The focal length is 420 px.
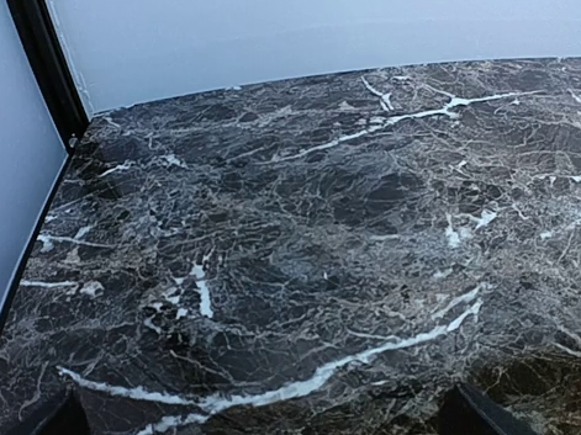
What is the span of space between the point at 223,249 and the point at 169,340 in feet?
0.219

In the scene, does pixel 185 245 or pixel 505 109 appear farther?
pixel 505 109

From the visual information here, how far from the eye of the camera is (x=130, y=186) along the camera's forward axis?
1.003 feet

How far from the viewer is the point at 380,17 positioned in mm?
406

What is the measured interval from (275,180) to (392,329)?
0.137 metres

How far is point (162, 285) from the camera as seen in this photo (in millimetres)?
235

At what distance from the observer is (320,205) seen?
0.892 feet

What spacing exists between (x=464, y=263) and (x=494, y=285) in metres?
0.022

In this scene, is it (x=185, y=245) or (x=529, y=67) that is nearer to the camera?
(x=185, y=245)

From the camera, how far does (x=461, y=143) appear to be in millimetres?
305

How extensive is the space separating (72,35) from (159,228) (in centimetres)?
26.8

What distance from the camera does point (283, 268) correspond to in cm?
23.7

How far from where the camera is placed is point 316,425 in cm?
17.0

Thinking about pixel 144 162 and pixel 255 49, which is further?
pixel 255 49

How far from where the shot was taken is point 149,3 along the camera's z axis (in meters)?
0.368

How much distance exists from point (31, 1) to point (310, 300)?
1.243 feet

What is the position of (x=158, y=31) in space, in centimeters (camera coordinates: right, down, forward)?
(-13.4, -19.1, 39.0)

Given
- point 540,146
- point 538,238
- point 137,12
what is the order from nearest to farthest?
point 538,238, point 540,146, point 137,12

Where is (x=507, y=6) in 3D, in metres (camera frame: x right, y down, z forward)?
(0.256, -0.236, 0.403)

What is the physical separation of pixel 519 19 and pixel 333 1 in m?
0.231

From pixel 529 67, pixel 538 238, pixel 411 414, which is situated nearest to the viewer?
pixel 411 414

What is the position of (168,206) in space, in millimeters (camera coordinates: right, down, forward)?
(-84, -7, 285)

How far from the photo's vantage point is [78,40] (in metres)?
0.381
